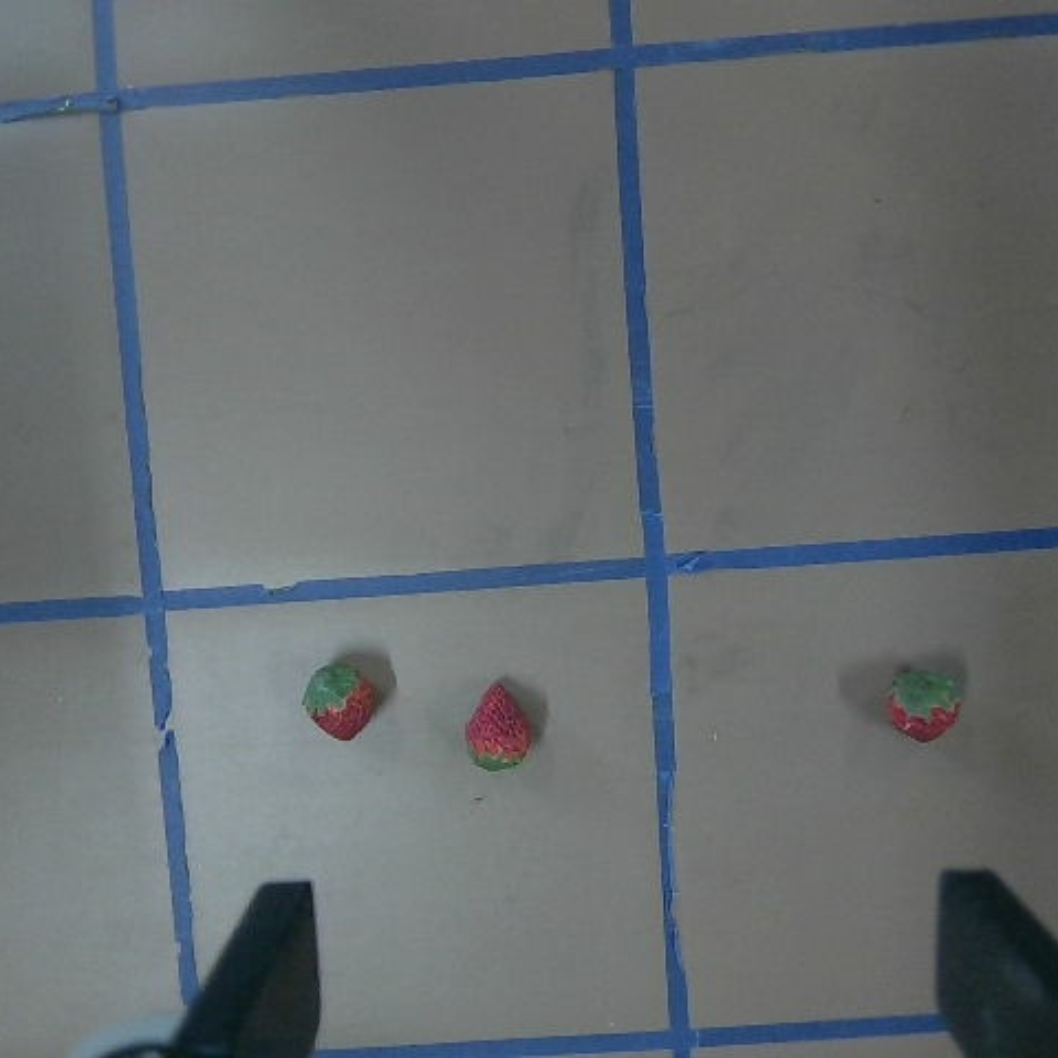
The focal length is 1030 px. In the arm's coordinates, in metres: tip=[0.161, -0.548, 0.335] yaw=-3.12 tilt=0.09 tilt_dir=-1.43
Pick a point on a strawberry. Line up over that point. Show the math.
Strawberry: pixel (499, 728)
Spot straight below the gripper: (585, 643)
Error right in the image ≈ -0.041 m
Error up in the image ≈ -0.036 m
Image right, in the arm's axes = (cos(yaw), sin(yaw)) = (cos(-3.12), sin(-3.12)) = (-1.000, -0.022)
Image up, in the arm's axes = (-sin(yaw), cos(yaw)) = (0.022, -1.000)
Move = error right · image right + error up · image up = -0.041 · (-1.000, -0.022) + (-0.036) · (0.022, -1.000) = (0.040, 0.037) m
Goal = tip + move = (0.161, -0.548) + (0.040, 0.037) = (0.201, -0.511) m
Length of the move = √(0.040² + 0.037²) = 0.054 m
Already lined up (within 0.02 m)? 0.054 ≥ 0.02, so no
